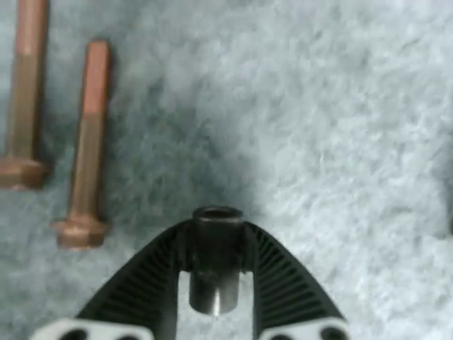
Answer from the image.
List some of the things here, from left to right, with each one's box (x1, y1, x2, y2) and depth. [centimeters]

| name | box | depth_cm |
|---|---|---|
| copper bolt | [0, 0, 48, 189] | 10.6 |
| copper bolt | [52, 40, 110, 249] | 10.7 |

